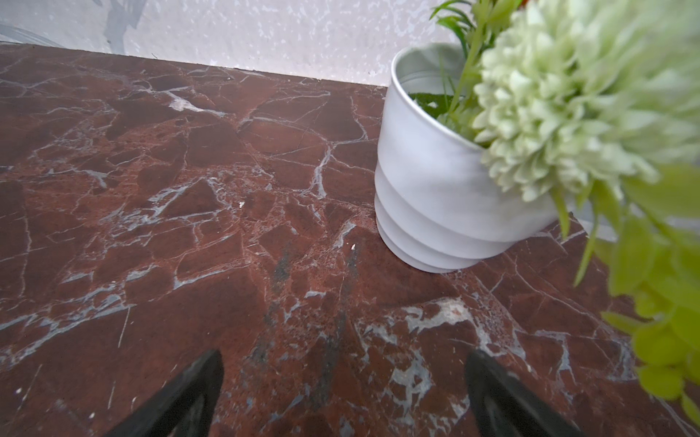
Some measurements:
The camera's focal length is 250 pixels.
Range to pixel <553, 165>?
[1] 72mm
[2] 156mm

1

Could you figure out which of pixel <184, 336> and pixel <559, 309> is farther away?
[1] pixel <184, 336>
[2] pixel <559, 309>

2

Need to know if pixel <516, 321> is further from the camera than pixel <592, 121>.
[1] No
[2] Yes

2

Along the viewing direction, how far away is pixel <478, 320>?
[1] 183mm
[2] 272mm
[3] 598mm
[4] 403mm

1

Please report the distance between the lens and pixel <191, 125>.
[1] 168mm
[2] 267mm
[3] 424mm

2

